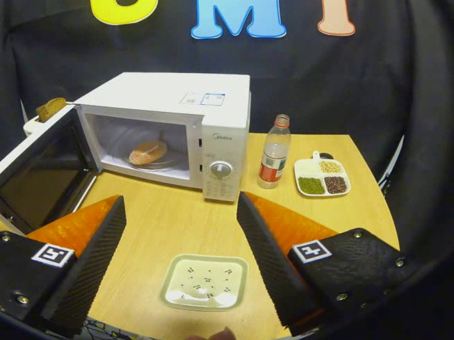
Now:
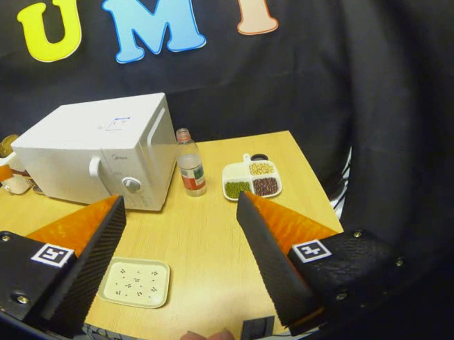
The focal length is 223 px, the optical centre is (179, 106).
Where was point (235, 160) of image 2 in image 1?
[304, 156]
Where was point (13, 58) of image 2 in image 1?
[70, 17]
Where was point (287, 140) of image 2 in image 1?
[349, 144]
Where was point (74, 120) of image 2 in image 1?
[151, 89]
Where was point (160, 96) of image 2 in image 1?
[246, 78]
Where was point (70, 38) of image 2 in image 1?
[144, 3]
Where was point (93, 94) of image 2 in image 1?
[158, 67]
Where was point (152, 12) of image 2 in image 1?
out of view
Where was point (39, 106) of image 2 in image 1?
[91, 71]
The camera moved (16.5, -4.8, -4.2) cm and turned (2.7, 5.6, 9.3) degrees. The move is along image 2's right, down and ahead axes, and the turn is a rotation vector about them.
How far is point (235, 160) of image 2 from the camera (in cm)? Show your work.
Match in image 1: (304, 156)
Lens distortion: too large to triangulate
Depth ≈ 63.6 cm
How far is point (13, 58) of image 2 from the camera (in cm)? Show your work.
Match in image 1: (70, 17)
Lens distortion: too large to triangulate
Depth ≈ 78.1 cm
